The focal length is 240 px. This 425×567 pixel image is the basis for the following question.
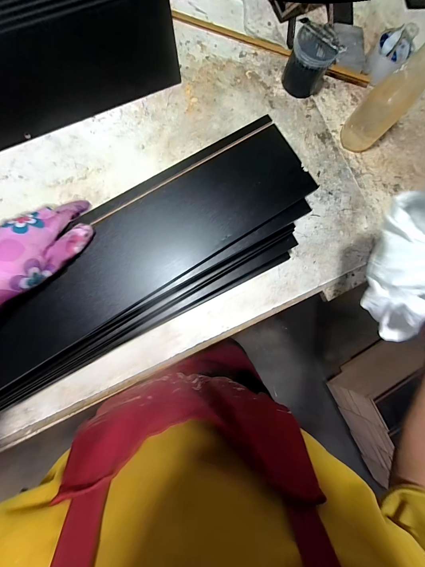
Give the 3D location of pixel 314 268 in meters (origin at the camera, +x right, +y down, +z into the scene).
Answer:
(0.202, -0.030, 0.474)

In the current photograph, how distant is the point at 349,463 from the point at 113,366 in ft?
4.771

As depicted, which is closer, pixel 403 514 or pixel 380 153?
pixel 403 514

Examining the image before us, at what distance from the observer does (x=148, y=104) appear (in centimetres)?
47.5

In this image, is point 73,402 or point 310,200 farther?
point 310,200

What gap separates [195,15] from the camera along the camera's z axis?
20.10 inches

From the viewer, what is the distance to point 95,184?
0.446 metres

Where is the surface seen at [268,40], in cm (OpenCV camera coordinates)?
(12.4, -53.5, 52.7)

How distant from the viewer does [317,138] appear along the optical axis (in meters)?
0.514

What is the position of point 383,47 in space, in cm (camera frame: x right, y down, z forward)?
(37.4, -51.6, 52.3)

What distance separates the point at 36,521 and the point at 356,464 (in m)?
1.566

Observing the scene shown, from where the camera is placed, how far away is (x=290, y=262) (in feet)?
1.538

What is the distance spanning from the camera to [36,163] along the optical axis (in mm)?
437

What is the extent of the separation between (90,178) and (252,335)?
113.5 centimetres

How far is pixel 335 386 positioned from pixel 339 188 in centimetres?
102.4

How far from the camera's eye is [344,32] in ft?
1.757

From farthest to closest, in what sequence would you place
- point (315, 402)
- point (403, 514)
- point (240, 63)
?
point (315, 402), point (240, 63), point (403, 514)

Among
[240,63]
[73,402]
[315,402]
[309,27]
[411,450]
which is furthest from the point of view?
[315,402]

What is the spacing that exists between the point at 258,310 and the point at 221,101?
0.436 metres

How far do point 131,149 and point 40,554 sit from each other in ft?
1.730

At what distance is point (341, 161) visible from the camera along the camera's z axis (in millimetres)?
515

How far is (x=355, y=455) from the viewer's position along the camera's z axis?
1.239 meters

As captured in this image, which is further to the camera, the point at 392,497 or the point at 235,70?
the point at 235,70
